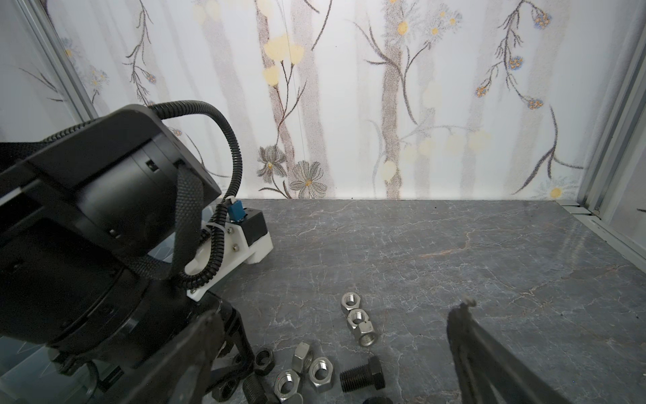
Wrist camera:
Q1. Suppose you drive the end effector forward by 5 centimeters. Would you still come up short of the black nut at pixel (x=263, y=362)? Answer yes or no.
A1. Yes

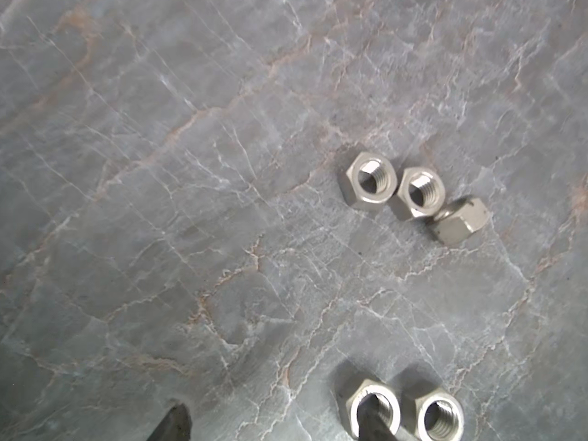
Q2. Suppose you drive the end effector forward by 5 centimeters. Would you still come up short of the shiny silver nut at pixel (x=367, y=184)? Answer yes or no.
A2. Yes

